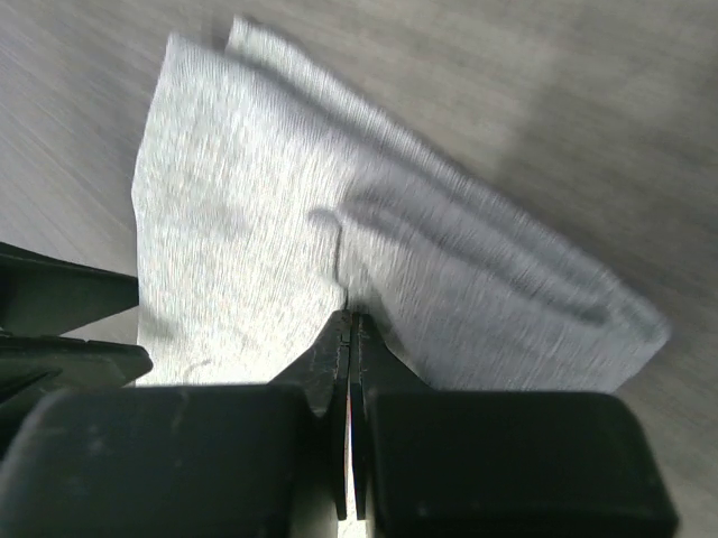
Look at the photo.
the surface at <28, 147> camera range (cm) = 31
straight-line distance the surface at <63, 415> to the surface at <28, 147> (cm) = 36
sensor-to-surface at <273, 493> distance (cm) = 3
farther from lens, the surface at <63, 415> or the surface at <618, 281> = surface at <618, 281>
